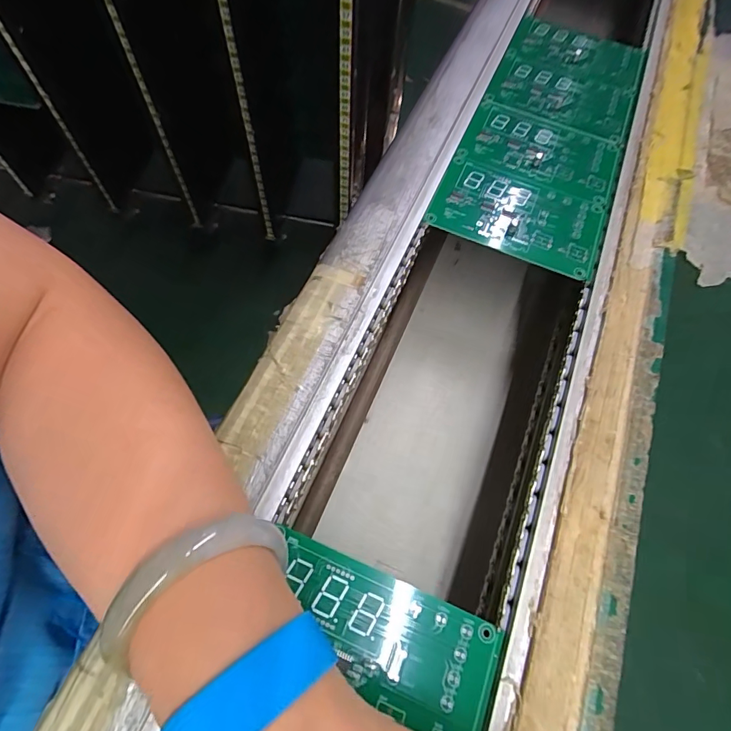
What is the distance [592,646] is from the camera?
7.83 inches

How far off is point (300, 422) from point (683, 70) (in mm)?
453

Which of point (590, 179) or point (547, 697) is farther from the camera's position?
point (590, 179)

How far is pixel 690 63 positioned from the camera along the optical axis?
393mm

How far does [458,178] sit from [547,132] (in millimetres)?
97

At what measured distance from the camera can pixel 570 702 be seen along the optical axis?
19.0cm

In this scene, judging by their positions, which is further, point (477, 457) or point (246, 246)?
point (246, 246)

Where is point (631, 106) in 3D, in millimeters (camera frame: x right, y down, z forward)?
(228, -221, 375)

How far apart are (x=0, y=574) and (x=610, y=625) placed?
31.7cm

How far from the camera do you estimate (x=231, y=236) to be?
1.082m

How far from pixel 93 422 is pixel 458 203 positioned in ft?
0.893

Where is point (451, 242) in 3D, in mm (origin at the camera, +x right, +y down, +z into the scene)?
(86, -123, 439)

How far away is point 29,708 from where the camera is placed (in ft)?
0.829

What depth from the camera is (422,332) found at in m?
0.408

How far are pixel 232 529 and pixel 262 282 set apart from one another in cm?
104.9

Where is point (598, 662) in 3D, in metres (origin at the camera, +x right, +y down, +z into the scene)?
(0.104, 0.133, 0.196)

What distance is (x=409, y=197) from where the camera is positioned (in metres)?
0.308

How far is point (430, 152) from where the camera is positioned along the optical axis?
0.333 metres

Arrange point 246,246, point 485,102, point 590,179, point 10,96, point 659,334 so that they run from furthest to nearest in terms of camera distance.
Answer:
point 246,246
point 10,96
point 485,102
point 590,179
point 659,334

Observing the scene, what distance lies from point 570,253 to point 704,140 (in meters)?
0.174

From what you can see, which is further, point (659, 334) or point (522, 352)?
point (522, 352)

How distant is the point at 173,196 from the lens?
1.018 metres

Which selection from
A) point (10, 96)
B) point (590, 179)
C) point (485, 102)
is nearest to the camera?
point (590, 179)
